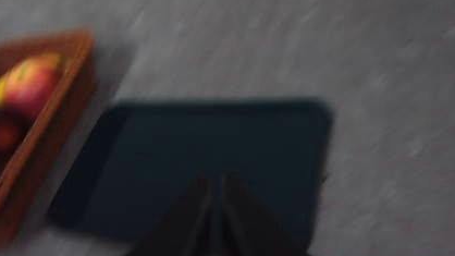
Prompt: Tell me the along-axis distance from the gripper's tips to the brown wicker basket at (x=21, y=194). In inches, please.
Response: Along the tool axis, the brown wicker basket at (x=21, y=194) sits beyond the tool tip by 12.5 in.

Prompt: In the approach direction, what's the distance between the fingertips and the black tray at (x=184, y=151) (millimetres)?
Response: Along the gripper's pointing direction, the black tray at (x=184, y=151) lies ahead of the fingertips by 326 mm.

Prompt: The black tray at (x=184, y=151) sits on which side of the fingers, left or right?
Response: Measured against the claw, the black tray at (x=184, y=151) lies left.

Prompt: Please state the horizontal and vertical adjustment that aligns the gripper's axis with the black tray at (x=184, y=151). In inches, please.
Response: Aligning the claw with the black tray at (x=184, y=151) in the gripper's own frame takes 1.2 in left and 7.1 in down.

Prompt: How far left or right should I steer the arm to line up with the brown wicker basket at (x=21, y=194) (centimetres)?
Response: To line the gripper up with the brown wicker basket at (x=21, y=194), it needs to move 19.6 cm left.

